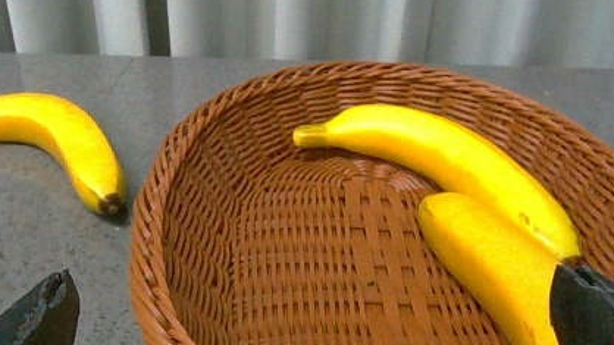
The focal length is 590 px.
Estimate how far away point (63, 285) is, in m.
0.095
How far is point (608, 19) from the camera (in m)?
0.605
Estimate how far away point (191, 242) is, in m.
0.302
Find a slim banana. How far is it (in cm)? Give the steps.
Position in the image: (422, 141)
Opposite edges: (335, 116), (566, 215)
Span in pixels = √((566 - 335)² + (215 - 116)²) = 251 px
Physical span ≈ 15.7 cm
Distance = focal length · physical span / span in pixels = 590 · 15.7 / 251 = 36.9 cm
